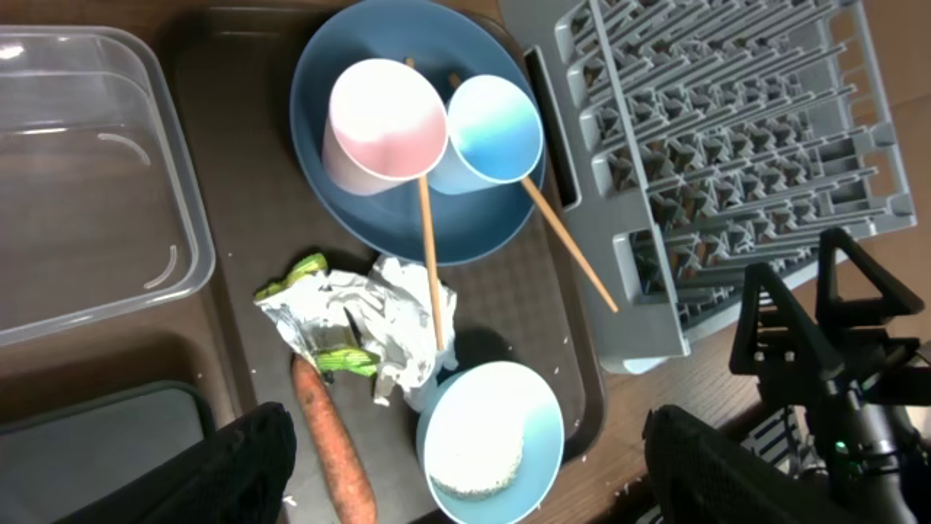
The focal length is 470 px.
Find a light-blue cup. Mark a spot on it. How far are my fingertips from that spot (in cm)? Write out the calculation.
Where the fingertips would meet: pixel (464, 430), depth ≈ 9.5 cm
Light-blue cup: pixel (492, 155), depth ≈ 36.9 cm
Ahead = object depth − fingertip depth = 36.9 − 9.5 = 27.4 cm
Right of the fingertips ≈ 1.9 cm
Down from the fingertips ≈ -11.7 cm
Total distance = √(ahead² + right² + down²) = √(27.4² + 1.9² + (-11.7)²) = 29.9 cm
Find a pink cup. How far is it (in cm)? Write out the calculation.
Pixel: (386, 139)
Opposite edges: (326, 126), (445, 126)
Apparent size = 445 − 326 = 119 px
Physical size ≈ 7.6 cm
Distance from the camera = focal length × physical size ÷ apparent size = 470 × 7.6 ÷ 119 = 30.0 cm
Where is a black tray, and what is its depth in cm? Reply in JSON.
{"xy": [230, 48], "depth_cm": 33.3}
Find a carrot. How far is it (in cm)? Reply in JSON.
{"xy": [346, 481], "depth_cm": 31.6}
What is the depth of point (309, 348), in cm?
32.5
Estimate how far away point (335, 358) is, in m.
0.308
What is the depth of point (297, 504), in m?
0.322
